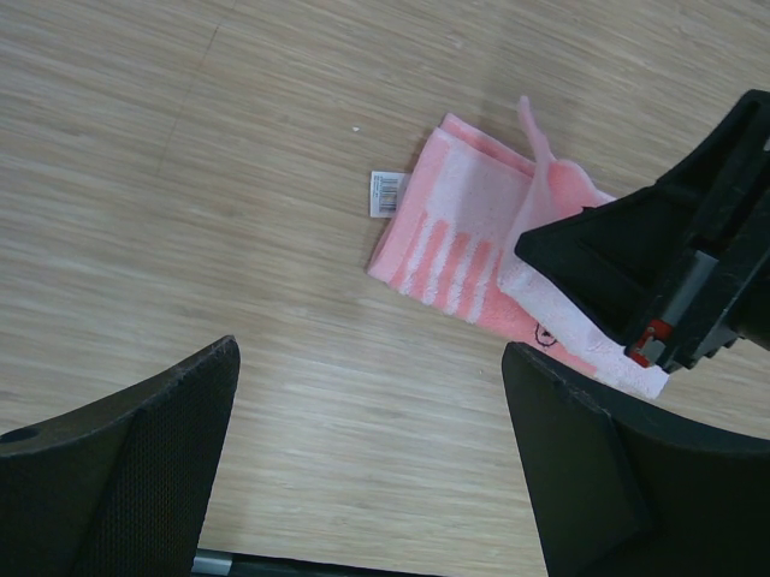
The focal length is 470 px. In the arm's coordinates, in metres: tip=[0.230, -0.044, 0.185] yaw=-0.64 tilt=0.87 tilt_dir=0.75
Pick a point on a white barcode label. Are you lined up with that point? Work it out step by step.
White barcode label: at (389, 185)
Spot straight below the gripper: (323, 312)
Error right in the picture ≈ 0.045 m
Error up in the picture ≈ 0.087 m
Picture right, in the arm's axes = (cos(yaw), sin(yaw)) = (cos(-0.64), sin(-0.64)) = (0.802, -0.597)
Picture up, in the arm's axes = (-sin(yaw), cos(yaw)) = (0.597, 0.802)
Move = error right × picture right + error up × picture up = 0.045 × (0.802, -0.597) + 0.087 × (0.597, 0.802) = (0.088, 0.043) m
Goal = tip + move = (0.230, -0.044) + (0.088, 0.043) = (0.318, -0.001) m
Length of the move = √(0.088² + 0.043²) = 0.098 m
Lined up (within 0.02 m)? 0.098 ≥ 0.02, so no
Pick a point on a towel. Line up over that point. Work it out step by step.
Towel: at (474, 195)
Spot straight below the gripper: (323, 312)
Error right in the picture ≈ 0.106 m
Error up in the picture ≈ 0.082 m
Picture right, in the arm's axes = (cos(yaw), sin(yaw)) = (cos(-0.64), sin(-0.64)) = (0.802, -0.597)
Picture up, in the arm's axes = (-sin(yaw), cos(yaw)) = (0.597, 0.802)
Move = error right × picture right + error up × picture up = 0.106 × (0.802, -0.597) + 0.082 × (0.597, 0.802) = (0.134, 0.002) m
Goal = tip + move = (0.230, -0.044) + (0.134, 0.002) = (0.364, -0.042) m
Length of the move = √(0.134² + 0.002²) = 0.134 m
Already lined up (within 0.02 m)? 0.134 ≥ 0.02, so no
